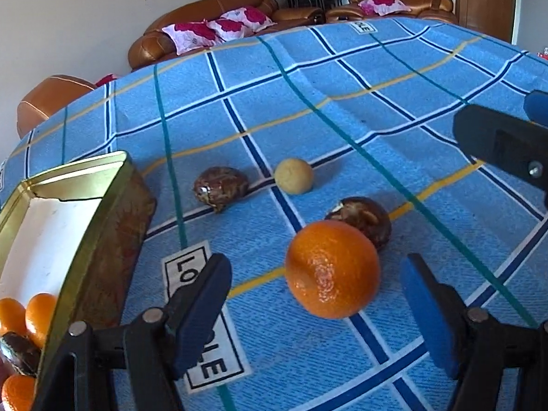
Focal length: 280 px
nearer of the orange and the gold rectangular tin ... The orange
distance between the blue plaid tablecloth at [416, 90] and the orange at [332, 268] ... 26.2 centimetres
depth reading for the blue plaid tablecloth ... 30.4 centimetres
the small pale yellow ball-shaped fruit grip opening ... 2.9 centimetres
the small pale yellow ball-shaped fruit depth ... 19.3 centimetres
